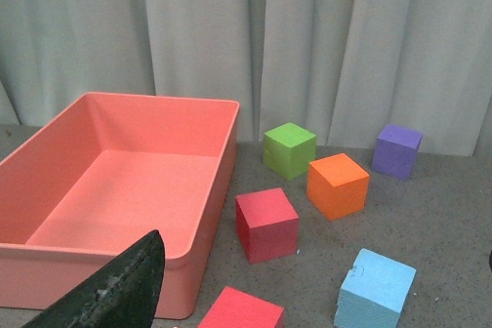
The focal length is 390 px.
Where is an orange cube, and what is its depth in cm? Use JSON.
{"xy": [338, 183], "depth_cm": 50.9}
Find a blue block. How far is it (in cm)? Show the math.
Location: (377, 285)
Opposite edges: (342, 287), (402, 308)
Span in pixels = √((402 - 342)² + (308 - 287)²) = 64 px
Real span ≈ 5.6 cm
Distance from the camera = focal length · real span / span in pixels = 390 · 5.6 / 64 = 34.1 cm
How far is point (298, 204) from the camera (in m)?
0.565
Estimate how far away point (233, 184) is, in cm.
59.8
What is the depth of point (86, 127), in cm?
59.8
